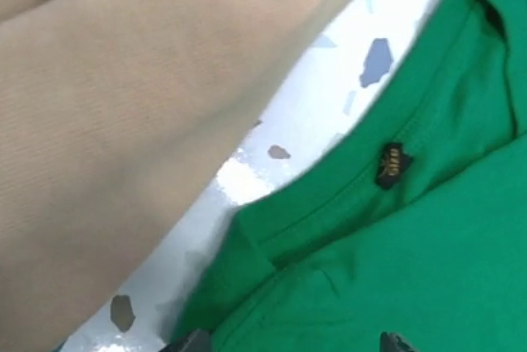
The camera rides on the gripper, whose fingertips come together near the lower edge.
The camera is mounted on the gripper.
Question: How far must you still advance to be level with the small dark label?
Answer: Along the tool axis, the small dark label sits beyond the tool tip by 0.094 metres.

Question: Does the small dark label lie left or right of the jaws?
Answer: In this image, the small dark label sits on the gripper's right.

